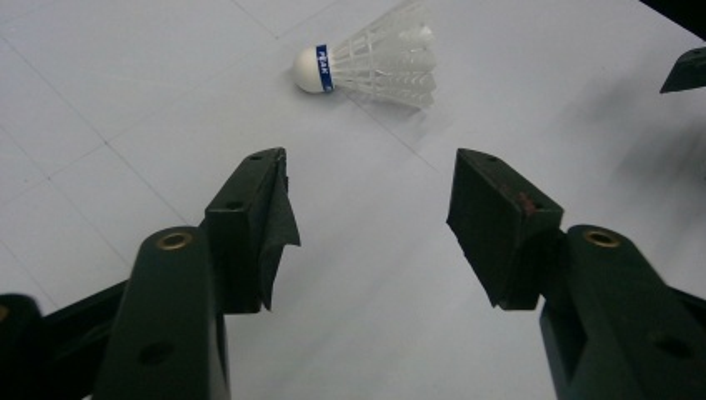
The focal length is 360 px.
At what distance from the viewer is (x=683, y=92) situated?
0.911 ft

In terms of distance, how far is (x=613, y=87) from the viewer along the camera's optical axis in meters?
0.269

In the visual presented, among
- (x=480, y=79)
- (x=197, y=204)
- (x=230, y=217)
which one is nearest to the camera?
(x=230, y=217)

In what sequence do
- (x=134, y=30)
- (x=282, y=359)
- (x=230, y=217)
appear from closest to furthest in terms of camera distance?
(x=230, y=217)
(x=282, y=359)
(x=134, y=30)

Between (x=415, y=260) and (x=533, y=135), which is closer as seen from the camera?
(x=415, y=260)

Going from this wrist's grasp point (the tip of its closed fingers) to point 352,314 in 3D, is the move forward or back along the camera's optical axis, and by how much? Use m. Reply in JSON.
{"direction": "forward", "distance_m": 0.066}

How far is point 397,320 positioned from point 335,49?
150 mm

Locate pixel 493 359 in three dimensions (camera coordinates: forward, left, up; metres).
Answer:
(0.176, -0.069, -0.078)

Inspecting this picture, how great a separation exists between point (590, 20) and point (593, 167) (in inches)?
5.77

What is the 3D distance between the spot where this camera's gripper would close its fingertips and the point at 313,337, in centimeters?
9.3

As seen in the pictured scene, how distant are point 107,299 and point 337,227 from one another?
0.418 ft

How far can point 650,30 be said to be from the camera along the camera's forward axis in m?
0.302

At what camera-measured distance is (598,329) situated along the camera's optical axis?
5.8 centimetres

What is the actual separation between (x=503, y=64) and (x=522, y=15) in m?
0.060

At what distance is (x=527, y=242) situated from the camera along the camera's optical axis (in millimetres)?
79

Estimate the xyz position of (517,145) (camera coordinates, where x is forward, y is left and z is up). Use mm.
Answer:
(233, -106, 35)

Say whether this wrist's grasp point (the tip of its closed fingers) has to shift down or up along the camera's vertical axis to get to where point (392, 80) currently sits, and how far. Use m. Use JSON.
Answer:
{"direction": "up", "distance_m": 0.060}

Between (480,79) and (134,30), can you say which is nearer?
(134,30)

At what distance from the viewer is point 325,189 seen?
0.649 feet

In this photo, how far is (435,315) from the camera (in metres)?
0.180

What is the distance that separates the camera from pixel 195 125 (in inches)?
7.88

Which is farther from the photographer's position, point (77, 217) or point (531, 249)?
point (77, 217)

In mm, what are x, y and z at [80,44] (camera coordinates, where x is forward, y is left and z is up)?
(209, 159, 91)

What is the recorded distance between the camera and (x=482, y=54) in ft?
0.860

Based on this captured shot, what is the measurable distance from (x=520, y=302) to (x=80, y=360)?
91mm

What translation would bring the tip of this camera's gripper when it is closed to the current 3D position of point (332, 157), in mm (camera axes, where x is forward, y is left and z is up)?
(99, 17, 20)

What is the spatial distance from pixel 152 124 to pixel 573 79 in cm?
28.6
